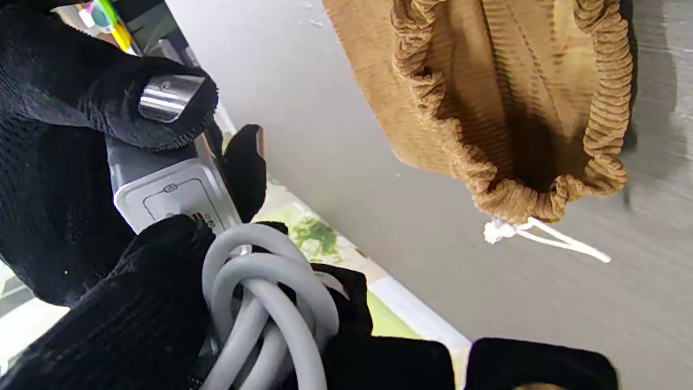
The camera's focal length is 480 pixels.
The depth at the surface at (x=11, y=307) is 0.762 m.
The picture puts the tan corduroy drawstring bag seen at (x=494, y=58) at a depth of 0.268 m.
In this image, the depth of the surface at (x=319, y=218) is roughly 0.786 m.
The depth at the surface at (x=151, y=135) is 0.102 m.
From the viewpoint of this photo, the surface at (x=95, y=308) is 0.067 m away.
Seen from the camera, the surface at (x=84, y=336) lies at a depth of 0.062 m.
Of the surface at (x=45, y=95) and the surface at (x=342, y=119), the more remote from the camera is the surface at (x=342, y=119).
